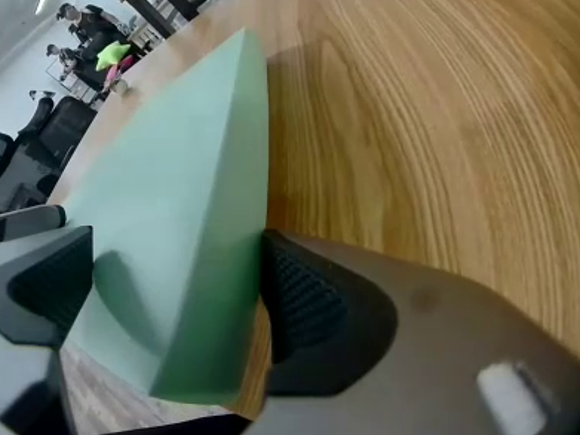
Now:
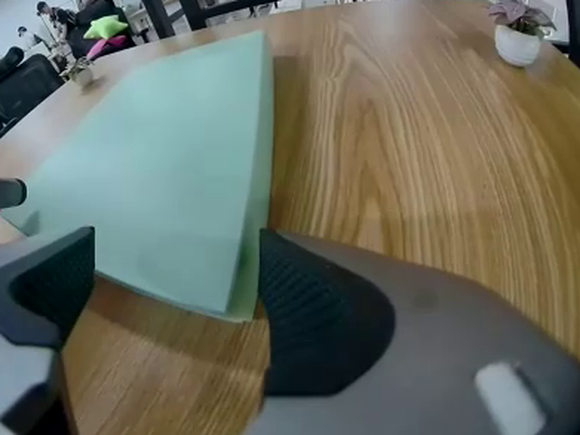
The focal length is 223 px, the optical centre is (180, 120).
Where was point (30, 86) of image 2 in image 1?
[67, 126]
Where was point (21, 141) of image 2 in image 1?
[91, 150]
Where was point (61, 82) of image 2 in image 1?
[94, 112]
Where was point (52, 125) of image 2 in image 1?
[113, 126]
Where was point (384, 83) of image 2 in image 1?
out of view
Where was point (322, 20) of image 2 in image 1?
out of view
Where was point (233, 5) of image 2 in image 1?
out of view
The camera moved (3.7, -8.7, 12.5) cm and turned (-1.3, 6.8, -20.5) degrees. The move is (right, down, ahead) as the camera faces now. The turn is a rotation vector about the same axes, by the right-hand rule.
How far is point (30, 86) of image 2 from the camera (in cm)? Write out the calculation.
In image 1: (67, 126)
Lens distortion: too large to triangulate
Depth by eye ≈ 124.1 cm
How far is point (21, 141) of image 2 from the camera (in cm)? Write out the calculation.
In image 1: (91, 150)
Lens distortion: too large to triangulate
Depth by eye ≈ 47.7 cm
